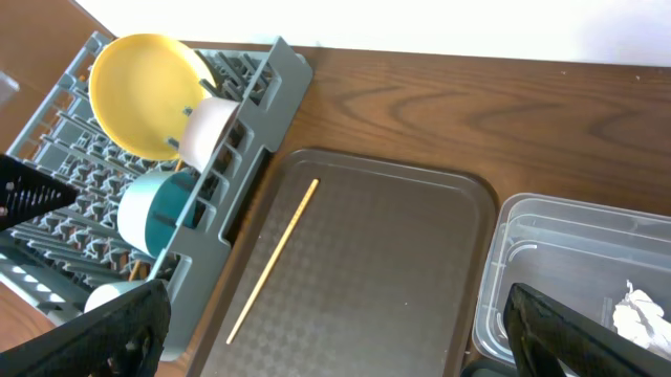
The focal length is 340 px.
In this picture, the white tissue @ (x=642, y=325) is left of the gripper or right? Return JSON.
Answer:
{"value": "right"}
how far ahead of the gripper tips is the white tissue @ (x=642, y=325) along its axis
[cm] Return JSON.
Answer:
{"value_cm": 14.2}
